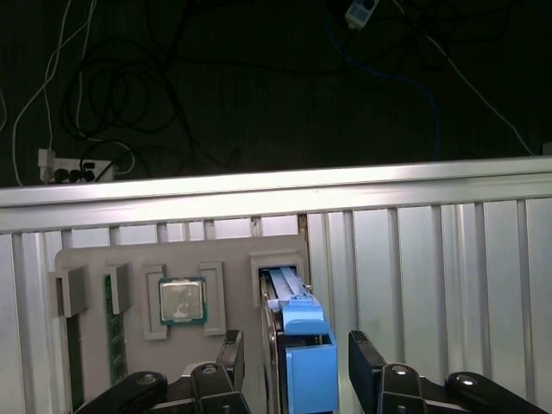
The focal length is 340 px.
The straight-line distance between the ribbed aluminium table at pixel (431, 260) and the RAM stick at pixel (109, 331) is 27.1 centimeters.
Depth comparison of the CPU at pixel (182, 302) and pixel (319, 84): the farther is pixel (319, 84).
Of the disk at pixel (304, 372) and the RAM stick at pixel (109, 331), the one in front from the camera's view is the disk.
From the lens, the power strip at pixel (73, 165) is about 108.6 centimeters away.
